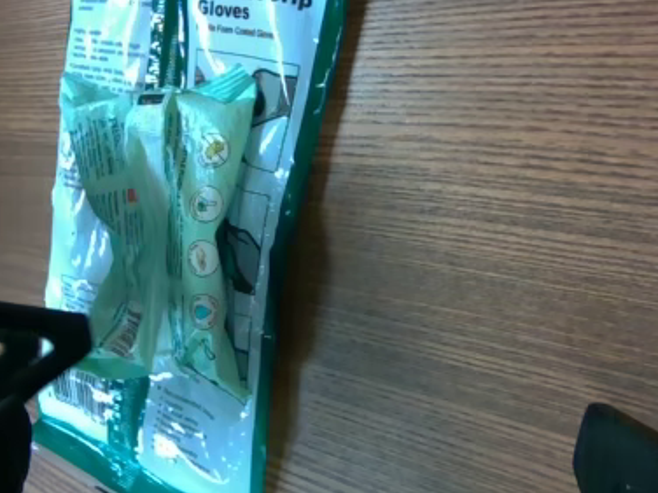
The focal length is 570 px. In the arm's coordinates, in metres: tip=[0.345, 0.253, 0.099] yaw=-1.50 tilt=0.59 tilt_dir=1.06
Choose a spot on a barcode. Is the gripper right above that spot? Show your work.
Barcode: at (81, 388)
Where the gripper would land: (465, 294)
Offset right in the picture ~ -0.175 m
Offset up in the picture ~ -0.066 m
Picture right, in the arm's axes = (cos(yaw), sin(yaw)) = (cos(-1.50), sin(-1.50)) = (0.071, -0.997)
Picture up, in the arm's axes = (-sin(yaw), cos(yaw)) = (0.997, 0.071)
Move = offset right * picture right + offset up * picture up = -0.175 * (0.071, -0.997) + (-0.066) * (0.997, 0.071) = (-0.078, 0.170) m
Target = tip + move = (0.345, 0.253) + (-0.078, 0.170) = (0.267, 0.423) m
Distance to move = sqrt((-0.078)**2 + 0.170**2) = 0.187 m
Lined up (within 0.02 m)? 0.187 >= 0.02, so no
